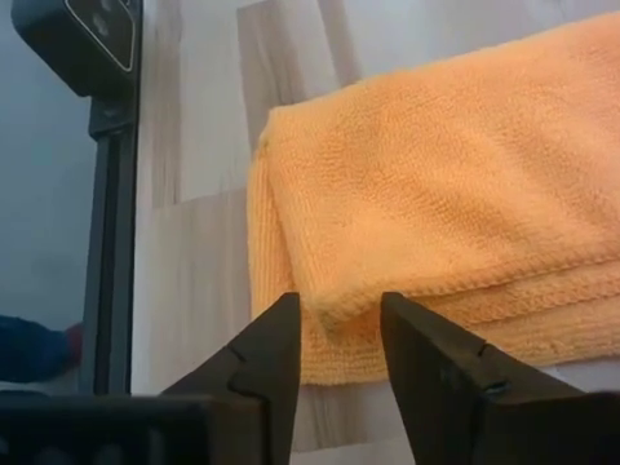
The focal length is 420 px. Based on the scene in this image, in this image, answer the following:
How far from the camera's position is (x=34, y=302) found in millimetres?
1130

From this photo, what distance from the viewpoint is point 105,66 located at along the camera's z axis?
0.19 metres

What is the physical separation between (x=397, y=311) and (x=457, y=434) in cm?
3.0

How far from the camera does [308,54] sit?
0.20m

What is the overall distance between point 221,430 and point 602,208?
0.13 m

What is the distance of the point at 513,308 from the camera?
12.2 centimetres

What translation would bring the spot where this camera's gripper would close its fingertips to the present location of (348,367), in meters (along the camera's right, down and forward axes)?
(0.004, 0.023, 0.022)

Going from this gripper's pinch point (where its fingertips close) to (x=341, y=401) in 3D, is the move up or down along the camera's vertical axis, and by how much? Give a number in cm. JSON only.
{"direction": "down", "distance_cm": 3.5}

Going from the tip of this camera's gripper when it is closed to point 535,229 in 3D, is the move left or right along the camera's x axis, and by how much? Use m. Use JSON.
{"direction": "right", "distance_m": 0.057}

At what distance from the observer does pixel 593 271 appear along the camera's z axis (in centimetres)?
12.2

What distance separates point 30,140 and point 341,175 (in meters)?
1.61

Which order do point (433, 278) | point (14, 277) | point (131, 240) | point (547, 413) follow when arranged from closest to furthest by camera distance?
point (547, 413) → point (433, 278) → point (131, 240) → point (14, 277)

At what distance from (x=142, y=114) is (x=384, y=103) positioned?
4.85 inches

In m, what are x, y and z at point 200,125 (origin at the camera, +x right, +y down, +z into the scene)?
(-0.050, -0.049, 0.193)

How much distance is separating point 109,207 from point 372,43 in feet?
0.46

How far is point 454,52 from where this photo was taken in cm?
18.1

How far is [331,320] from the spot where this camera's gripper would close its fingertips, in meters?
0.01

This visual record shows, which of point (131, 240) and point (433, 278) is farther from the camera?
point (131, 240)

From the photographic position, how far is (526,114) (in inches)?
5.45

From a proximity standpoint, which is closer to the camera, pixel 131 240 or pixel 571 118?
pixel 571 118

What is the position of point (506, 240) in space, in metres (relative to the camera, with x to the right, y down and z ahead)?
(0.058, 0.002, 0.124)

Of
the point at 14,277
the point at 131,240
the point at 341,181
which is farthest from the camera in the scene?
the point at 14,277

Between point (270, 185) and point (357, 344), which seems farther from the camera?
point (270, 185)

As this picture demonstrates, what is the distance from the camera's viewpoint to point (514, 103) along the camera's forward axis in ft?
0.46

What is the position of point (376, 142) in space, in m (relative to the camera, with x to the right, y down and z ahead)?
(0.022, -0.030, 0.142)

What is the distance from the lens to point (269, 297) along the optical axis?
14.1 centimetres

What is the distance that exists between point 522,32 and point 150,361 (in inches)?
7.86
